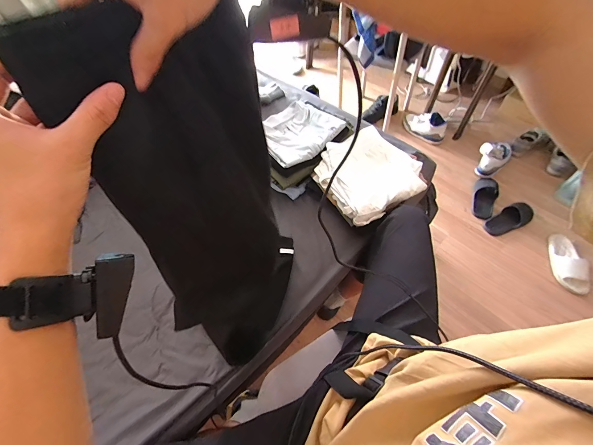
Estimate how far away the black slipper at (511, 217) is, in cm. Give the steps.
Edges: (485, 231), (531, 207)
Real span parallel to the image plane: about 23.5 cm
Span in the image = sqrt((531 - 485)^2 + (231 - 207)^2) = 52 px
Focal length: about 290 px
Depth = focal length * real span / span in the image = 290 * 23.5 / 52 = 131.1 cm
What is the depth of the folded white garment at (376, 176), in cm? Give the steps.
Edges: (340, 213), (421, 162)
Real span parallel to the image plane: about 29.9 cm
Span in the image = sqrt((421 - 340)^2 + (213 - 162)^2) = 96 px
Depth = focal length * real span / span in the image = 290 * 29.9 / 96 = 90.3 cm
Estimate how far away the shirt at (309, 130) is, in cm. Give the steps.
Edges: (273, 158), (340, 118)
Real span parallel to the image plane: about 25.8 cm
Span in the image = sqrt((340 - 273)^2 + (158 - 118)^2) = 78 px
Depth = focal length * real span / span in the image = 290 * 25.8 / 78 = 95.9 cm
